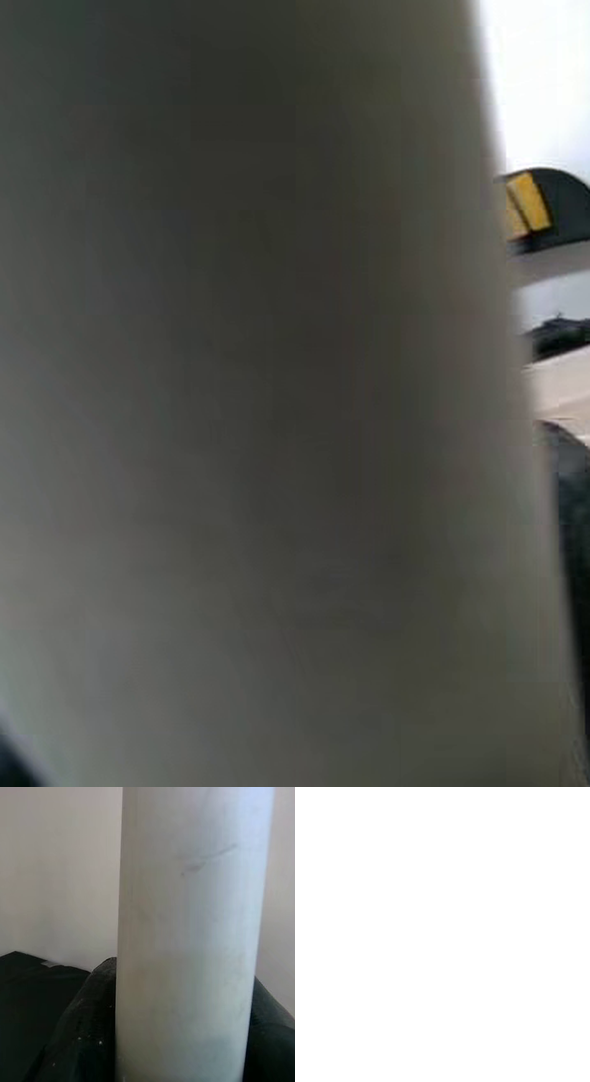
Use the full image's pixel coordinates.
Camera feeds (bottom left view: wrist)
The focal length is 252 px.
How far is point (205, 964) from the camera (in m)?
0.054
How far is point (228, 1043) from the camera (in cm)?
5.7
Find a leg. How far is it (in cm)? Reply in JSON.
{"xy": [192, 927], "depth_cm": 5.4}
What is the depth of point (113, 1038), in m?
0.062
